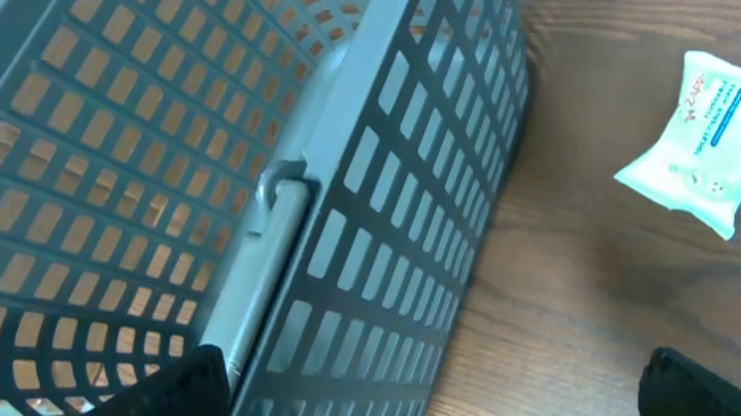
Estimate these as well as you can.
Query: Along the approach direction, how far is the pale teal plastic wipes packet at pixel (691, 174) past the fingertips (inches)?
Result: 10.4 in
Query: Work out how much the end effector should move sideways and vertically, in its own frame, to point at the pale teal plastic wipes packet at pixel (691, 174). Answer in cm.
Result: right by 18.6 cm, down by 7.6 cm
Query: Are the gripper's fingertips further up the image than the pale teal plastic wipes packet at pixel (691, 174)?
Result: no
